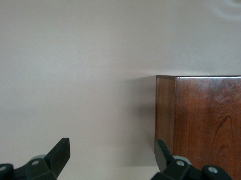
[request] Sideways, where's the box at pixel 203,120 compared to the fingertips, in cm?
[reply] right: 24.4
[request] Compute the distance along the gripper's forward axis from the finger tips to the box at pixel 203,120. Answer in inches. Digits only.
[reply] 9.7
